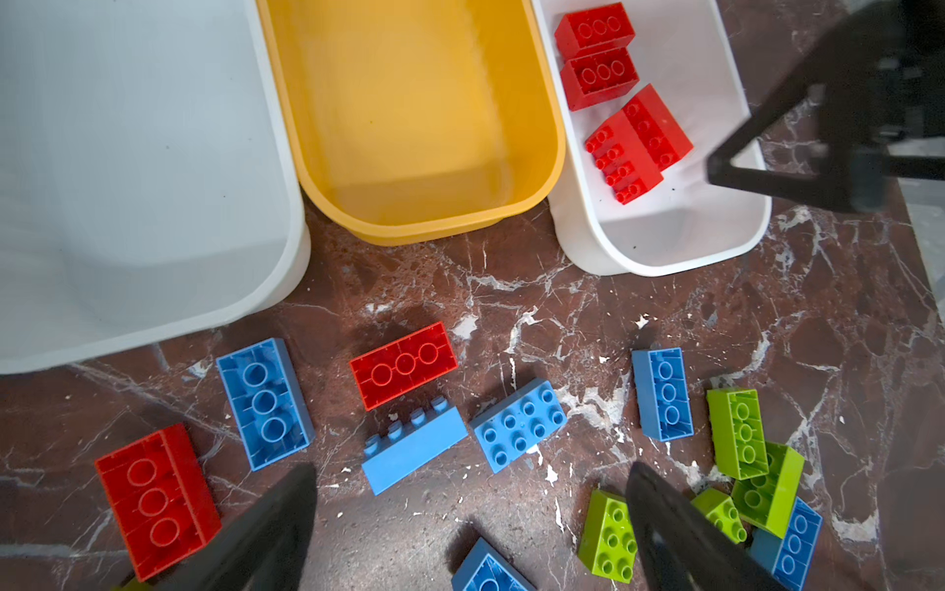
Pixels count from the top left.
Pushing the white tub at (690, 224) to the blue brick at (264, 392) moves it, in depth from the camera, closer
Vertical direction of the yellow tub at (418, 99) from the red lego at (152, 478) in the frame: up
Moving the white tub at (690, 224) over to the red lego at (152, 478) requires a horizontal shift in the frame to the left.
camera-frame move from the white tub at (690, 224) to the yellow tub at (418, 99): 24 centimetres left, 8 centimetres up and 4 centimetres back
